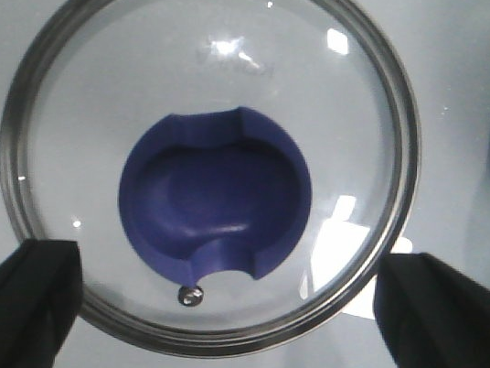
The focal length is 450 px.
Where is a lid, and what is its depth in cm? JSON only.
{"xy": [207, 128], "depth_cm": 13.5}
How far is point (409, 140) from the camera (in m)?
0.191
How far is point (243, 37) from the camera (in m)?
0.185
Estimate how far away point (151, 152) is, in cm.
13.6
